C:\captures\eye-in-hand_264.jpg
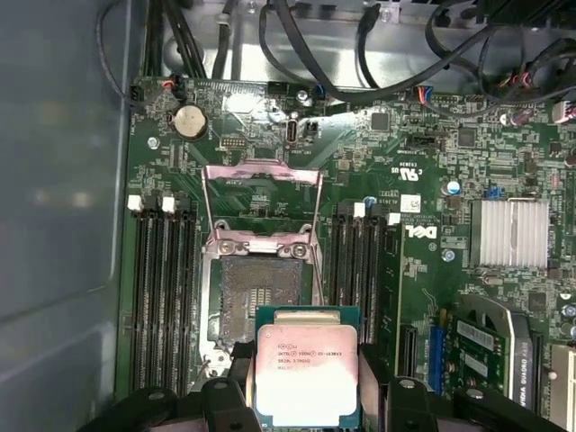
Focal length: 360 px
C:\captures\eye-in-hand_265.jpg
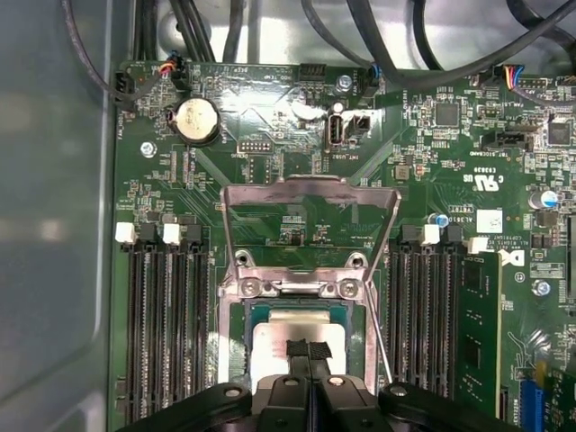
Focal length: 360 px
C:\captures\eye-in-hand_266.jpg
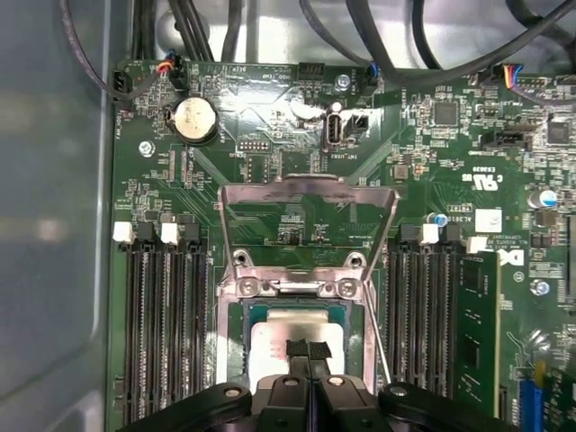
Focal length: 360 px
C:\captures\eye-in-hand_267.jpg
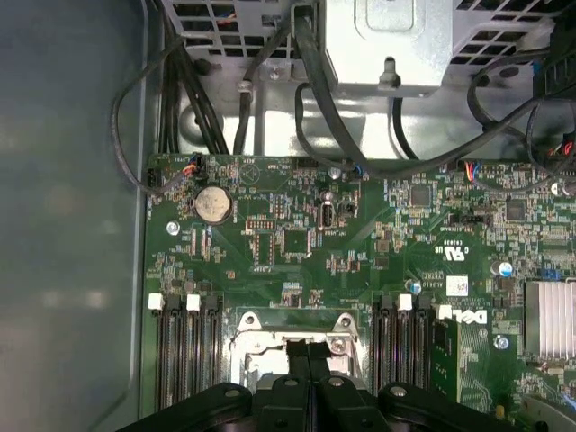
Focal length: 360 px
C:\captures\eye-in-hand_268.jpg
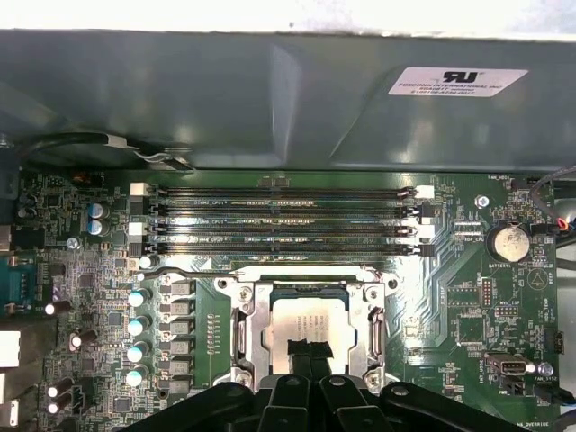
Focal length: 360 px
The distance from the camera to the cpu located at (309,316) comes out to 19.1 centimetres.
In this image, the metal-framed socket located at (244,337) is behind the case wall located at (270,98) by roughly 8.7 centimetres.
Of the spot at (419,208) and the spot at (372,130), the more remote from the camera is the spot at (419,208).
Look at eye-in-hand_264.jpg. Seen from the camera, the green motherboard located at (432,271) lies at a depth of 23.3 centimetres.
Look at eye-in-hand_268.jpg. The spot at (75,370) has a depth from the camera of 19.5 centimetres.
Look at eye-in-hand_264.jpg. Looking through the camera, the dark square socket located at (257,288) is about 22.9 centimetres away.
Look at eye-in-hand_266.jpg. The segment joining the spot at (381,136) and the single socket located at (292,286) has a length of 8.6 centimetres.
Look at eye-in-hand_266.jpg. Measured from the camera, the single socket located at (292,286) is 16.8 centimetres away.
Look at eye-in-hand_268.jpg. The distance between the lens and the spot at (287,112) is 11.5 centimetres.
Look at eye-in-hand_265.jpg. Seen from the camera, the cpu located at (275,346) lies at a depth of 16.5 centimetres.
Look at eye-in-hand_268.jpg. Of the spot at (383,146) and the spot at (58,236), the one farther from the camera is the spot at (58,236).
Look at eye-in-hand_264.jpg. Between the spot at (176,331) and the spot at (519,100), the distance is 26.9 centimetres.
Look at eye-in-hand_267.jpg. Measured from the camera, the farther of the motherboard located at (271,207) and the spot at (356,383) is the motherboard located at (271,207).
